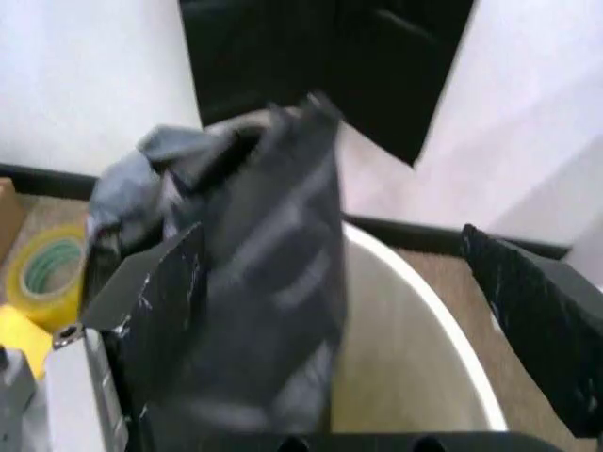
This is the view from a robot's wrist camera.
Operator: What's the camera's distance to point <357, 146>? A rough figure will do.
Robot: Point <357, 146> sits about 45 cm away.
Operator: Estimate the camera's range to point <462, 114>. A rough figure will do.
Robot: I'd estimate 41 cm.
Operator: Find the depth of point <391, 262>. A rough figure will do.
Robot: Maybe 25 cm.
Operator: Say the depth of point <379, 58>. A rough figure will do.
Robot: Roughly 34 cm.
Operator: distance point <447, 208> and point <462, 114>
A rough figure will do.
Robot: About 14 cm.
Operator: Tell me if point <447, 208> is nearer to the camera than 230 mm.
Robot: no
